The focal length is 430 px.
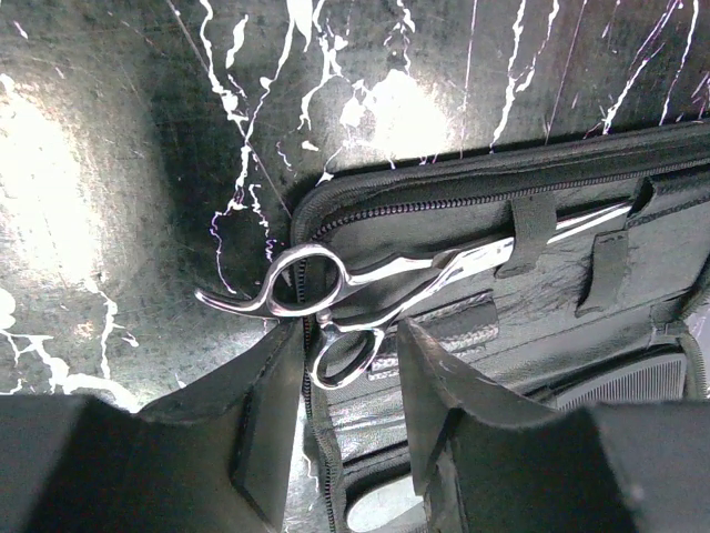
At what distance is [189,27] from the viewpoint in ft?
0.33

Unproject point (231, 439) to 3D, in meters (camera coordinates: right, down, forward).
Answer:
(-0.018, 0.024, 0.061)

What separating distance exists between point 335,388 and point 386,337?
2.7cm

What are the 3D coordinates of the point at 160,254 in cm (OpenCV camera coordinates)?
(-5.6, -0.5, 12.4)

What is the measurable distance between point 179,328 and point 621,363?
0.22m

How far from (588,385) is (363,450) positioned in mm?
125

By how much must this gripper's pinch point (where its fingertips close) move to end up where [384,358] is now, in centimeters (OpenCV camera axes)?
(1.2, 1.4, 1.6)

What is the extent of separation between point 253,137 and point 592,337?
189mm

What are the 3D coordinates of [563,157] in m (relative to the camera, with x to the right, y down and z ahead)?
(0.075, -0.041, 0.155)

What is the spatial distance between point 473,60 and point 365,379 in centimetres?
11.7

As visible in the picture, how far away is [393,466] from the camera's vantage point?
19.7cm

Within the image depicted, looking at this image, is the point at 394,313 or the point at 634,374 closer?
the point at 394,313

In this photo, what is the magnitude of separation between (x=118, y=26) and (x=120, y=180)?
0.117 ft

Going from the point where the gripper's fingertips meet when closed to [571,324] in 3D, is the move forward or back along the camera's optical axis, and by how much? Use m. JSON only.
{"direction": "forward", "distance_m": 0.053}

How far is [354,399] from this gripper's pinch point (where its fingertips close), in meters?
0.04

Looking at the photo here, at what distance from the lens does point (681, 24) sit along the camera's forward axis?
0.498 ft

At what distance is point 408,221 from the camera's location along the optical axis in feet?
0.46

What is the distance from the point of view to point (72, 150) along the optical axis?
0.10 metres

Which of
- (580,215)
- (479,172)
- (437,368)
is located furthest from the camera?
(580,215)

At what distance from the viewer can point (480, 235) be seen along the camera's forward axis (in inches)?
6.08

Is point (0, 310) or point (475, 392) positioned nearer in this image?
point (475, 392)

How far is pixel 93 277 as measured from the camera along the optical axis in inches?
4.72

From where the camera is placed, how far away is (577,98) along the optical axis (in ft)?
0.49

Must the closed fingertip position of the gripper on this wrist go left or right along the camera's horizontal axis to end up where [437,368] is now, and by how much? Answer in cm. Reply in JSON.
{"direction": "right", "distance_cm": 2.0}

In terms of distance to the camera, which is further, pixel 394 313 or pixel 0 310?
pixel 394 313

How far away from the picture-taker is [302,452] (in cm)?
18.6

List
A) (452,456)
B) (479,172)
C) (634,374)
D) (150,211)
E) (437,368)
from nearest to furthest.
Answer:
(452,456)
(437,368)
(150,211)
(479,172)
(634,374)
